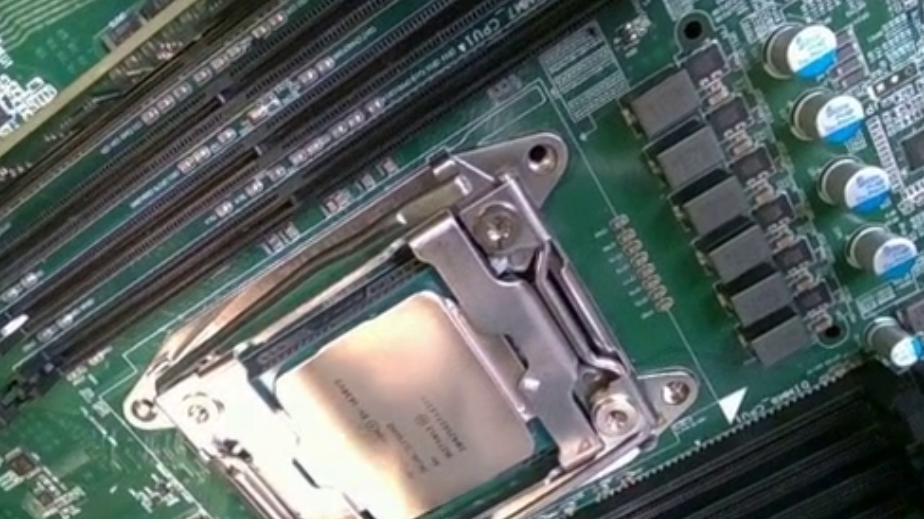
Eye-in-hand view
Prompt: If the camera pans left, does the green motherboard at pixel <44, 514> leave the frame earlier or later than whatever is at the centre right now?
Response: later

Prompt: If this photo were cropped to just its left half, would most of the green motherboard at pixel <44, 514> survive the crop?
Response: yes

